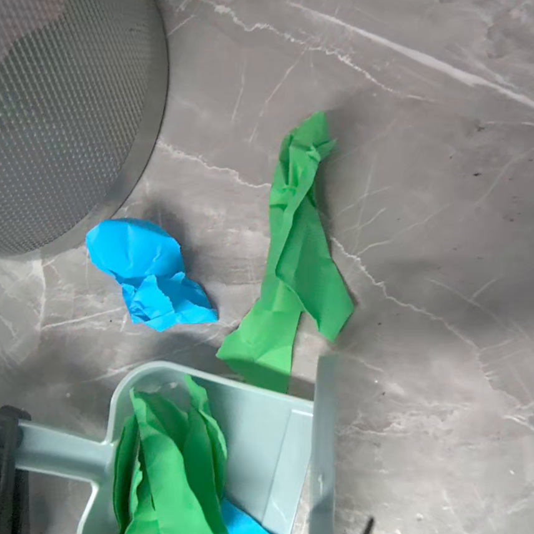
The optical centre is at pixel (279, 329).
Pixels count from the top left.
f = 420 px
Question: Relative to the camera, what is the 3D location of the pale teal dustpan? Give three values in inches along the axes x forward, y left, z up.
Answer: (9.3, 1.0, -2.0)

